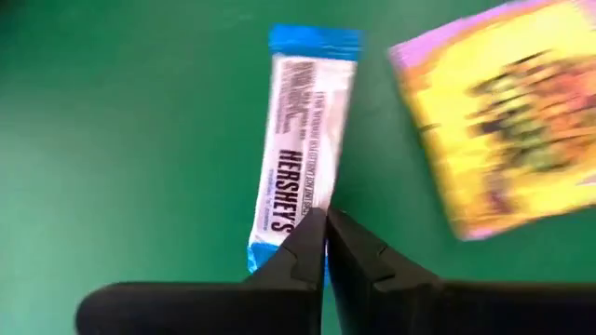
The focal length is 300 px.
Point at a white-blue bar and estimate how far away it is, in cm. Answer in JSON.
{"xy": [300, 150], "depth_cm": 10.8}
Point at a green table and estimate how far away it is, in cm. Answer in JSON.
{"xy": [122, 131], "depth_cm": 13.2}
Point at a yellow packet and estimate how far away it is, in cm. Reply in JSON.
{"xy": [512, 112], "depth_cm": 10.1}
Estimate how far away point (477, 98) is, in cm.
10.4
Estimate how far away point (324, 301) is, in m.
0.119
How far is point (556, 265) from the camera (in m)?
0.107
